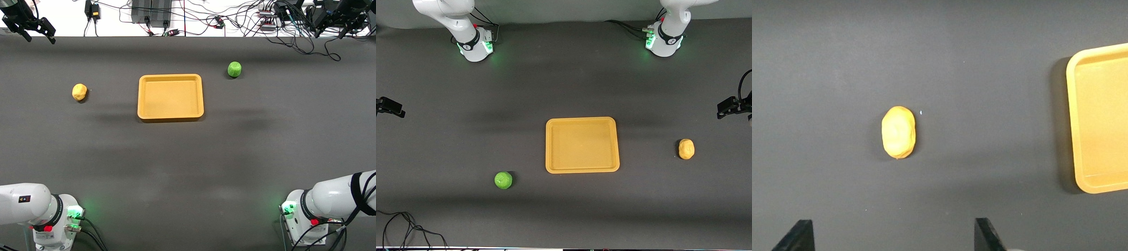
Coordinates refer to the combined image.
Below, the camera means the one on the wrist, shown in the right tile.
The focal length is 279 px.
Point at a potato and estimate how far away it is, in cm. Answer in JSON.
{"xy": [898, 132], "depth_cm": 47.5}
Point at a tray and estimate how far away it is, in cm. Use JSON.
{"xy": [1104, 129], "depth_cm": 51.4}
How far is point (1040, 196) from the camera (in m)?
0.541
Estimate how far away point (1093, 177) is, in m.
0.526
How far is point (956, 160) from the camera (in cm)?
53.5
